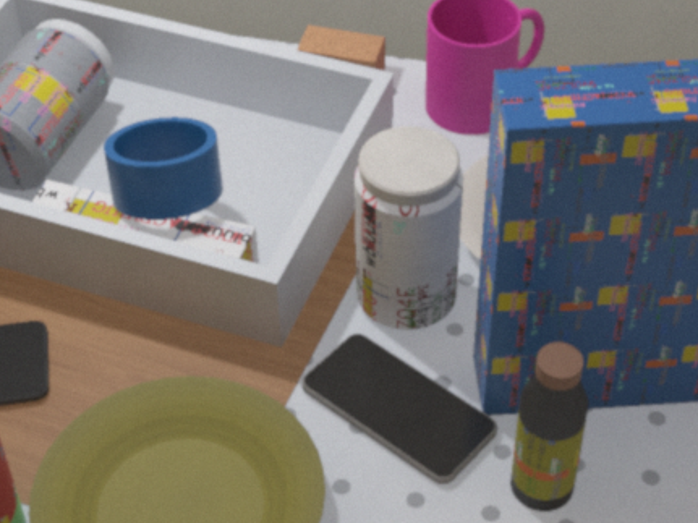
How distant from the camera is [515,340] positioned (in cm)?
102.6

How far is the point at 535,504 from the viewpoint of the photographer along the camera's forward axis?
3.369 ft

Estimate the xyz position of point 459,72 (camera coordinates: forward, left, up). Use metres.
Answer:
(1.253, -0.096, 0.165)

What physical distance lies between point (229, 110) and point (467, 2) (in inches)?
9.36

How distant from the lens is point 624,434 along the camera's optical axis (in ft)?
3.530

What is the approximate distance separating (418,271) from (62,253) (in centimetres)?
28.8

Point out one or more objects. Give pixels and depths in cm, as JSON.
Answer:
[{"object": "jar", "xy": [34, 106], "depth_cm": 121.0}, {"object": "mug", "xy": [472, 67], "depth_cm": 124.6}, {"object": "plate", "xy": [177, 501], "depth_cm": 103.7}]

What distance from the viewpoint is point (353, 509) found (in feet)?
3.398

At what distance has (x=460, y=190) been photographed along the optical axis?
106.5 cm

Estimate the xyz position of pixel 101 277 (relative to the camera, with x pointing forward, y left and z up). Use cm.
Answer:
(116.0, 19.8, -1.3)

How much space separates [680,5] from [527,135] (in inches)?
29.19

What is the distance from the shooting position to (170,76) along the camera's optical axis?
1.331 meters

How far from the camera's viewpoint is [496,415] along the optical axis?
1089 millimetres

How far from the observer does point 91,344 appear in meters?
1.143
